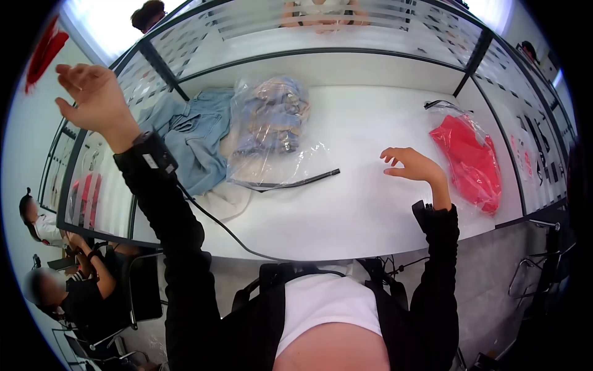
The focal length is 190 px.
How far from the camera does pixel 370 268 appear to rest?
532 mm

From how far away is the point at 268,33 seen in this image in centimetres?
59.3

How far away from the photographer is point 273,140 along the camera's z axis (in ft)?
1.333

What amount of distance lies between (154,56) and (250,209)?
0.542 m

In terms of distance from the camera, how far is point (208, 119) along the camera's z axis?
1.517ft

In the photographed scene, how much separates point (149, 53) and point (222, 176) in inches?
17.67

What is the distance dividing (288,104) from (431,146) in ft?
1.318

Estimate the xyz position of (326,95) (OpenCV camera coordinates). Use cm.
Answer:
(9.8, -24.8, 49.0)

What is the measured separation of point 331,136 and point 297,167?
0.120 m

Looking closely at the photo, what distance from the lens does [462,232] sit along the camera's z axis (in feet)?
0.947

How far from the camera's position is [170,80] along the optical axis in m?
0.446

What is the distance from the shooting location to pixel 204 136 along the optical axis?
416mm

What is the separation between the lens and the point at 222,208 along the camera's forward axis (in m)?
0.434

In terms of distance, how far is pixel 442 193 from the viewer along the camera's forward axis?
27.6 centimetres

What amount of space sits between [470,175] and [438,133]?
5.99 inches

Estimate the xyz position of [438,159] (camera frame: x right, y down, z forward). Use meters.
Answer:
(0.385, -0.064, 0.387)

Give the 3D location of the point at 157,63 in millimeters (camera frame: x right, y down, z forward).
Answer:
(-405, -360, 375)
